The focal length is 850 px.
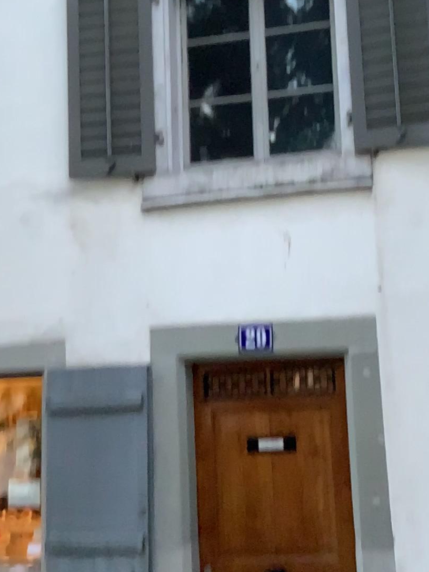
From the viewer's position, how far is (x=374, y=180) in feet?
15.6

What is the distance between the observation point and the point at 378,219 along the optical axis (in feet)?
15.5

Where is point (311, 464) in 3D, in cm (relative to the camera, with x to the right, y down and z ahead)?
(56, 103, 495)

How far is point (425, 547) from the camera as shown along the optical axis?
454cm

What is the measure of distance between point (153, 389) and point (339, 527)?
1.32m

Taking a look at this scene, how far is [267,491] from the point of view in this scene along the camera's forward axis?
4985mm

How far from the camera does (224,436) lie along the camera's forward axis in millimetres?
5063

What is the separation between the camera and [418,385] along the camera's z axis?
461 cm

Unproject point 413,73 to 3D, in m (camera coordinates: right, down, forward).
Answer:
(1.14, -1.21, 4.70)

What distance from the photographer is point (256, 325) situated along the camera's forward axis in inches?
192

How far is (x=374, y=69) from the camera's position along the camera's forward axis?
4773 mm

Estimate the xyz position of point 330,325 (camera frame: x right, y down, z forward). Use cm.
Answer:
(66, 23, 481)

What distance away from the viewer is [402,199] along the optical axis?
15.4ft
